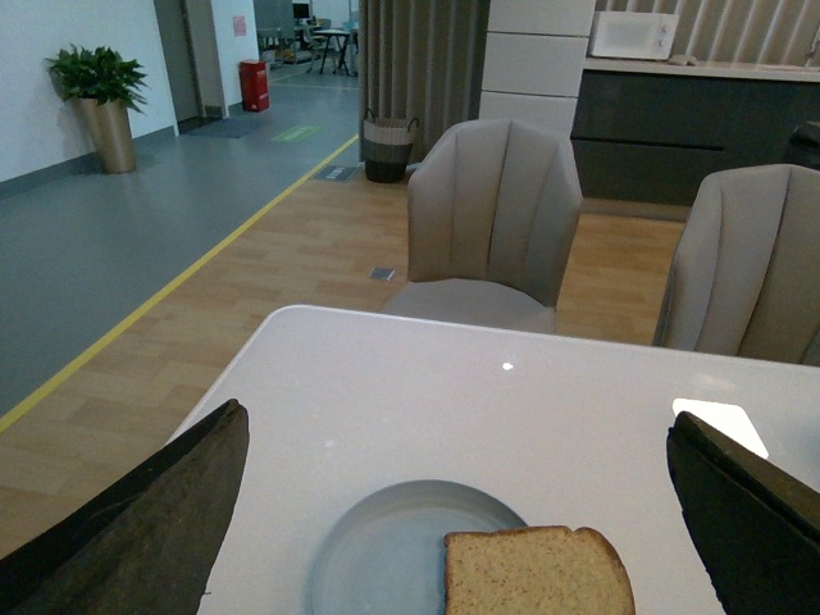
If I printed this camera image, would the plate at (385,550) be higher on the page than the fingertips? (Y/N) N
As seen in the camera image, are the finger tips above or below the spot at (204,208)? below
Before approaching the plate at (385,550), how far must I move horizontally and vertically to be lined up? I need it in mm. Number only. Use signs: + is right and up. (-30, -341)
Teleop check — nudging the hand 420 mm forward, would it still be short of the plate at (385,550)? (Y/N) N
